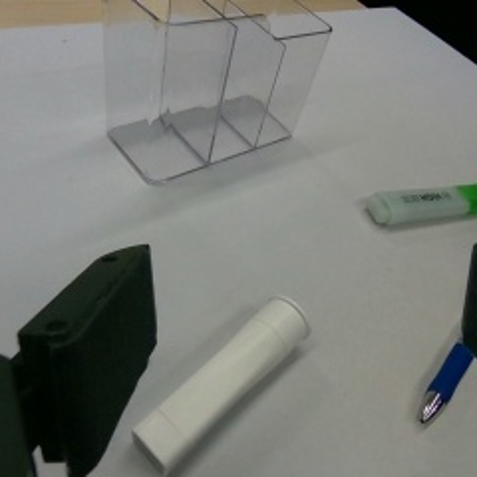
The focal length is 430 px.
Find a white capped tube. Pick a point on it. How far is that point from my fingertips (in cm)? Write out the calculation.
Where the fingertips would meet: pixel (312, 267), depth ≈ 11.4 cm
White capped tube: pixel (223, 382), depth ≈ 17.8 cm
Forward = object depth - fingertip depth = 17.8 - 11.4 = 6.4 cm
Right of the fingertips ≈ -3.1 cm
Down from the fingertips ≈ 5.2 cm
Distance = sqrt(forward^2 + right^2 + down^2) = sqrt(6.4^2 + (-3.1)^2 + 5.2^2) = 8.8 cm
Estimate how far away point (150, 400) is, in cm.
18.5
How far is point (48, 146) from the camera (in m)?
0.263
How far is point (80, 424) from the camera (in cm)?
6.6
